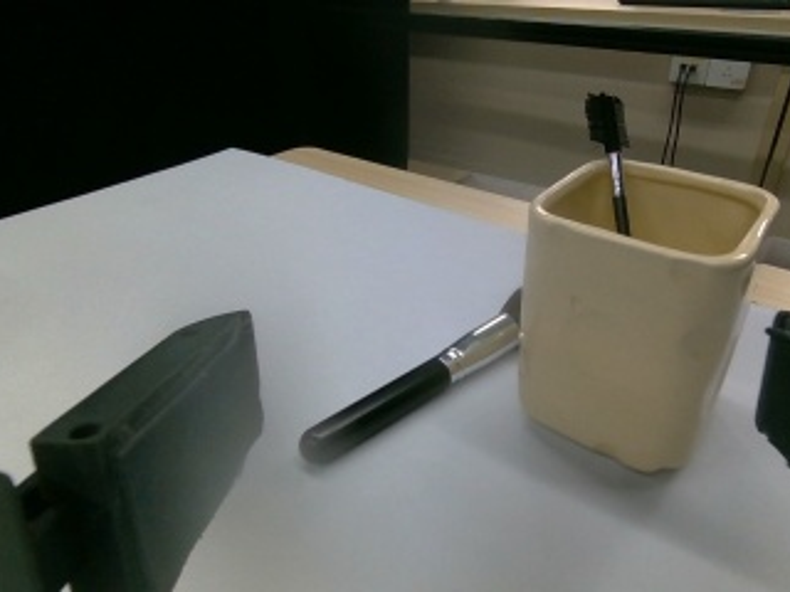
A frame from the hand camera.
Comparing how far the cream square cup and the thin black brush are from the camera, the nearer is the cream square cup.
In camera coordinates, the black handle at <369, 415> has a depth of 24.7cm.
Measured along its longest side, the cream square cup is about 12.8cm.
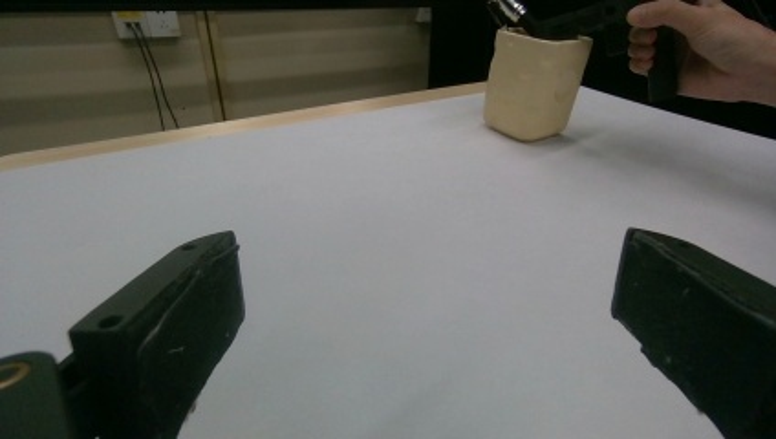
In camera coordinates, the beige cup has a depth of 40.4cm.
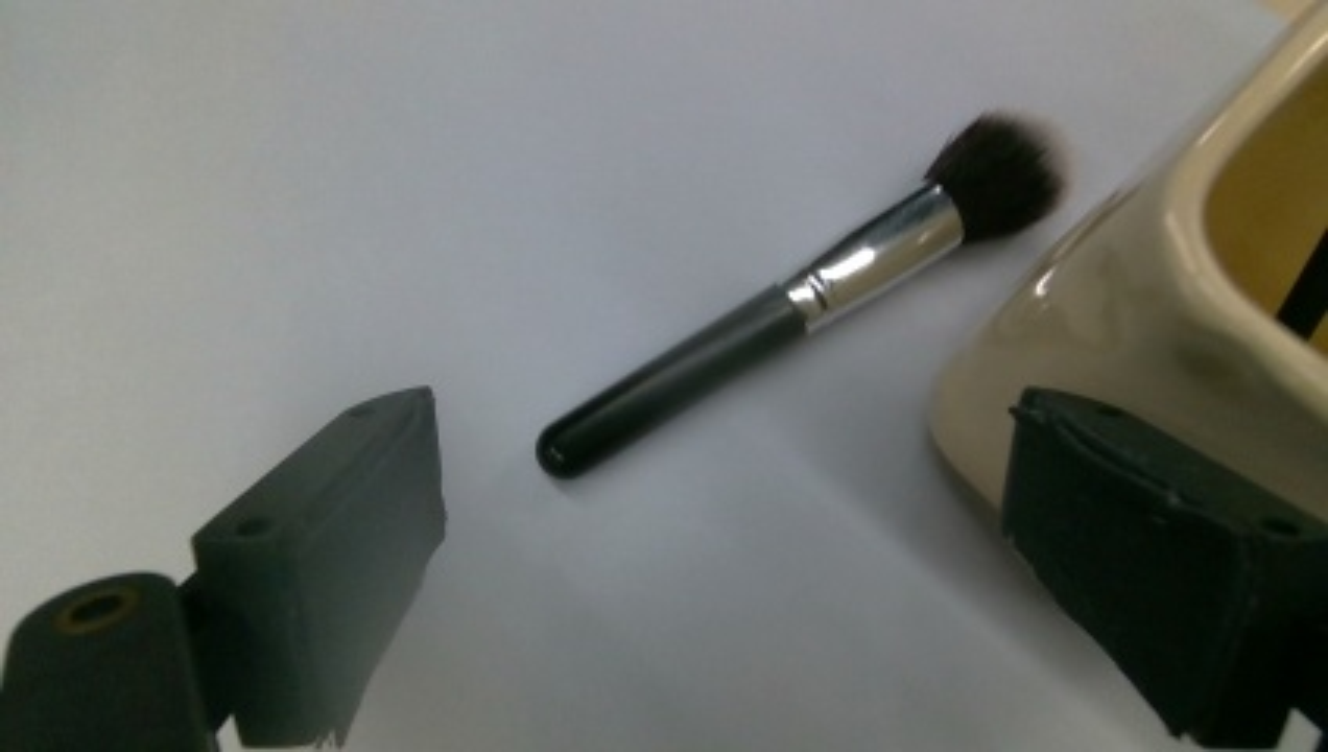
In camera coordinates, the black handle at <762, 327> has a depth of 18.1cm.
